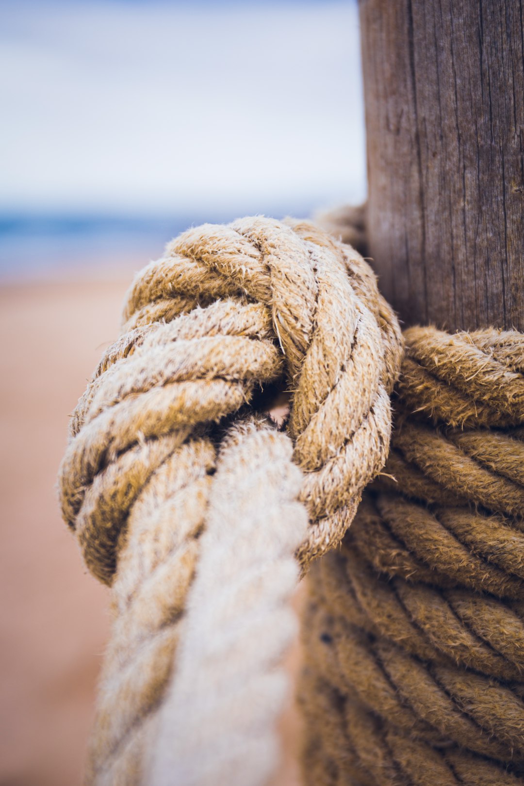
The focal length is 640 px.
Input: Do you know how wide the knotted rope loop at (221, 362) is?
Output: The width of the knotted rope loop at (221, 362) is 14.0 centimetres.
